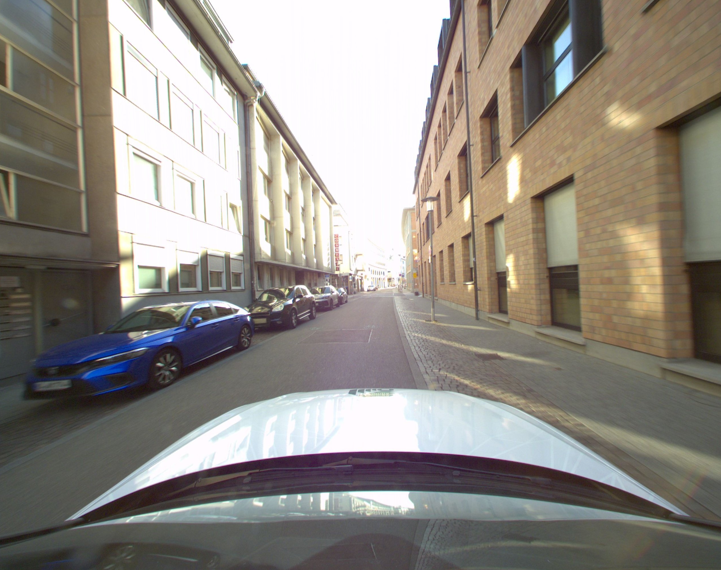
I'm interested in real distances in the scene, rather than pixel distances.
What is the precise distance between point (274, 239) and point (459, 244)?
11.7 metres

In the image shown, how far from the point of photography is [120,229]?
7.44 meters

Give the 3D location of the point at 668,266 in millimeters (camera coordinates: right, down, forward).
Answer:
(4320, -252, 3758)

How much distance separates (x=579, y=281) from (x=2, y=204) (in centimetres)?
1116

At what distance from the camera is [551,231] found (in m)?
6.45

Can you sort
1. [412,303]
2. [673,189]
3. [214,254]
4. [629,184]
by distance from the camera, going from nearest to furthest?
[673,189]
[629,184]
[214,254]
[412,303]

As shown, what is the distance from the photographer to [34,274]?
6.27m

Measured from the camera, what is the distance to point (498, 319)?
29.5 feet

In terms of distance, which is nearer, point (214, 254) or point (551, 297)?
point (551, 297)

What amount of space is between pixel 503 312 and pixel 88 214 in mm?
12522

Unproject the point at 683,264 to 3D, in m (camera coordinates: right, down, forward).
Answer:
(4.49, -0.27, 3.73)

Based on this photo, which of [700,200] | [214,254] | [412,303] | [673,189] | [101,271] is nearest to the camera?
[700,200]

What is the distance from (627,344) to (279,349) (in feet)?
22.6

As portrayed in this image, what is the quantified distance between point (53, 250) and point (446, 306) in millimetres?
15773

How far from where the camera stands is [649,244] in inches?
151

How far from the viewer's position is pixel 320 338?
8.21 m

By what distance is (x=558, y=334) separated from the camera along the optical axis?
5.81 meters

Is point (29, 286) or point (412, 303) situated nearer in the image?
point (29, 286)

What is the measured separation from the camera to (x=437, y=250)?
62.4ft

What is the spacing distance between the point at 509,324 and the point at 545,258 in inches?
91.7

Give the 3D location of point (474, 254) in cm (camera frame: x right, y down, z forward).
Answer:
(435, -115, 1044)

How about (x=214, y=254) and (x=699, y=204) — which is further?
(x=214, y=254)

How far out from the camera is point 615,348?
4.49 m
